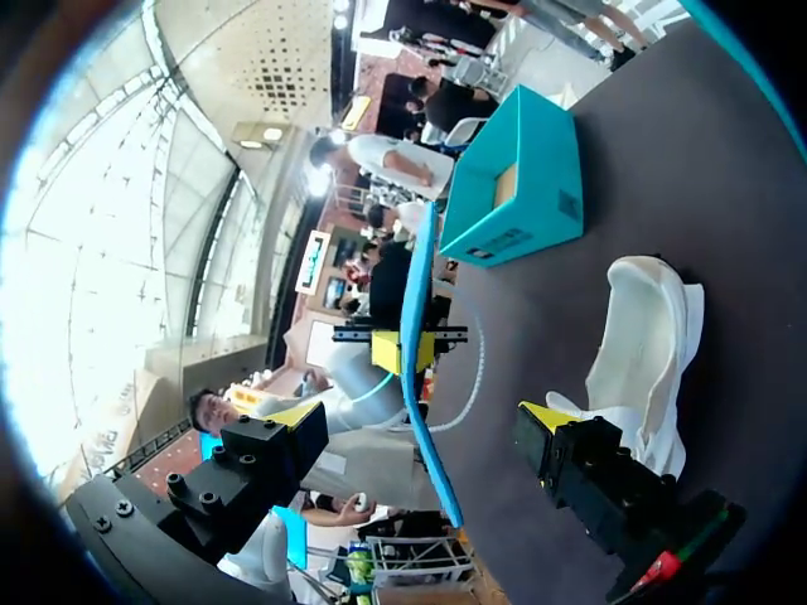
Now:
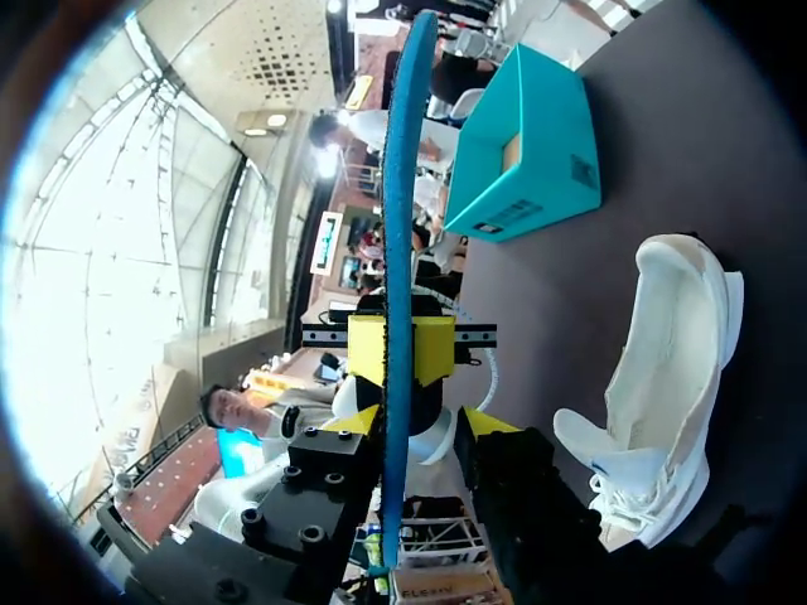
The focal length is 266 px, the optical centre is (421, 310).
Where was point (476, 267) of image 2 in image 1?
[466, 291]
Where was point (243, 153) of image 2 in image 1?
[238, 164]
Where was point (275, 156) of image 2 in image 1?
[268, 171]
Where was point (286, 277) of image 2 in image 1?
[271, 294]
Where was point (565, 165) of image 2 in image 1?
[553, 199]
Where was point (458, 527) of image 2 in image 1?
[441, 546]
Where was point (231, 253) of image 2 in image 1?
[217, 265]
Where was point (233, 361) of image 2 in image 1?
[214, 374]
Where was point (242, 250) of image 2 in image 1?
[229, 262]
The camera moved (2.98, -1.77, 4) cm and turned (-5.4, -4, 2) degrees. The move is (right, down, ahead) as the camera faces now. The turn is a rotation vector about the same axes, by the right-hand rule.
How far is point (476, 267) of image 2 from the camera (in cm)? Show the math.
Same point in image 1: (466, 291)
Lens distortion: small
With the camera's turn undone = (466, 291) rotated by (5.4, 4, -2) degrees = (485, 263)
Disparity in x = 485 - 476 = 9 px, too small to triangulate
Depth: about 76.4 cm
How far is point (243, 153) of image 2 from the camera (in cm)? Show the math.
Same point in image 1: (238, 164)
Lens distortion: too large to triangulate
Depth: about 433.6 cm
